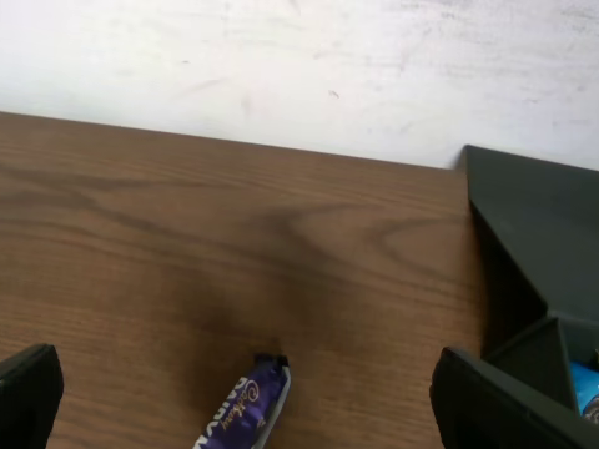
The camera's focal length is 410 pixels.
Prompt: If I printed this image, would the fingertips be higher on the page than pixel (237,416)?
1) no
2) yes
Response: 2

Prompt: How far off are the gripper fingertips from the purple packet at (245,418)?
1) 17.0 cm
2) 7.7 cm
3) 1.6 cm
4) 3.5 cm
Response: 1

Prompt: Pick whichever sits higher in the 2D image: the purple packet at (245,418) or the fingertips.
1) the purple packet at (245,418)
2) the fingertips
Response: 2

